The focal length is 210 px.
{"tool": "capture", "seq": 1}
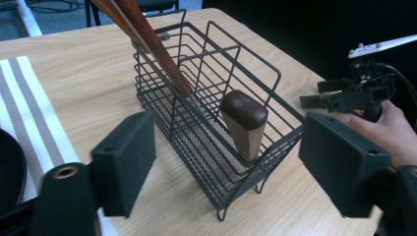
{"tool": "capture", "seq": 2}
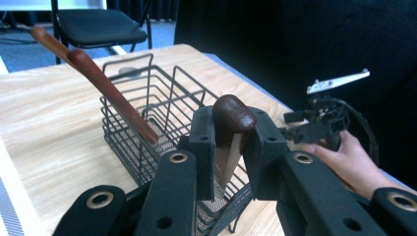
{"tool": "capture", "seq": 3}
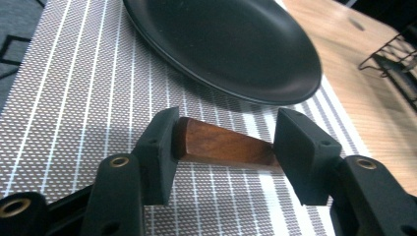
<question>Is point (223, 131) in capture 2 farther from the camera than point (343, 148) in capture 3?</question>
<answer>No.</answer>
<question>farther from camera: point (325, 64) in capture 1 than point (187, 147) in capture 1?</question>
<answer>Yes.</answer>
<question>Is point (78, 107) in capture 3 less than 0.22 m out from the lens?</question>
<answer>Yes.</answer>
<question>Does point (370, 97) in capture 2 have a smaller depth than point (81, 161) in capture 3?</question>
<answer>No.</answer>
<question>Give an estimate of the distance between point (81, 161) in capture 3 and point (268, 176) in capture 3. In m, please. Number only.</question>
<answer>0.121</answer>
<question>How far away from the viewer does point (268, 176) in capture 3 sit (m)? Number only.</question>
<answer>0.156</answer>
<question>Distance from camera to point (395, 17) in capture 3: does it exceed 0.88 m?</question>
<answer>Yes.</answer>
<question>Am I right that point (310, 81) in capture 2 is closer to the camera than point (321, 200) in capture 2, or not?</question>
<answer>No.</answer>
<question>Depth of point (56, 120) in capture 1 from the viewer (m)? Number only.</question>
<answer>0.291</answer>
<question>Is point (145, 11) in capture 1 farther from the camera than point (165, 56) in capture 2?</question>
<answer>Yes.</answer>
